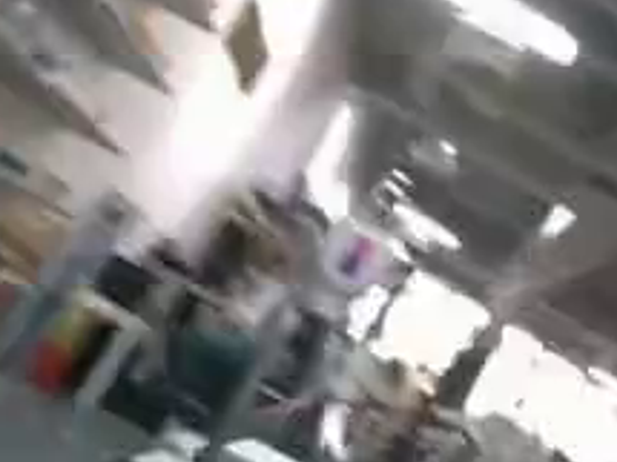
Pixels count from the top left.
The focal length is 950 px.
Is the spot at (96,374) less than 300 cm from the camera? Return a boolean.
false

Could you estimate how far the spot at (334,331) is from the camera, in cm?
Its depth is about 413.8 cm.

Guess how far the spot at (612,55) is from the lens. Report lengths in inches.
I'd estimate 235.8 in.

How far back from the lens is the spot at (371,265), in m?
It's 3.955 m away.

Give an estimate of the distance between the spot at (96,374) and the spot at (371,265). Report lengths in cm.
The distance is about 225.0 cm.

